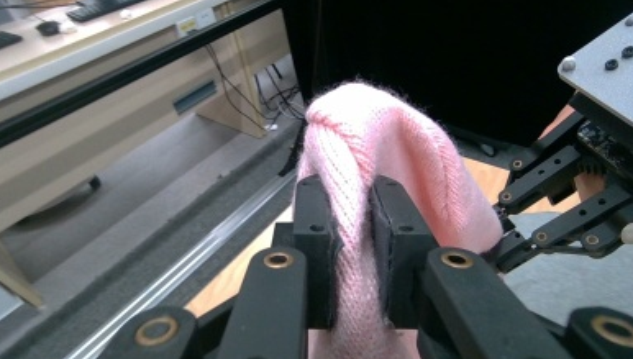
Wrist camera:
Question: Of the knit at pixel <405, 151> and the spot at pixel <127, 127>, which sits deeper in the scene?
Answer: the spot at pixel <127, 127>

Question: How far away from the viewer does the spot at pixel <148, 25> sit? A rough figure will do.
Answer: 118 centimetres

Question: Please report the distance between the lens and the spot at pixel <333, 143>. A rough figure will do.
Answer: 11 centimetres

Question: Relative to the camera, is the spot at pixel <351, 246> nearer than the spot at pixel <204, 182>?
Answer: yes

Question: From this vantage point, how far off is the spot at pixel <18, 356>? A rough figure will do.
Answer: 111 centimetres

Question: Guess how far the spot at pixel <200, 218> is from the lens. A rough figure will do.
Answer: 146 centimetres

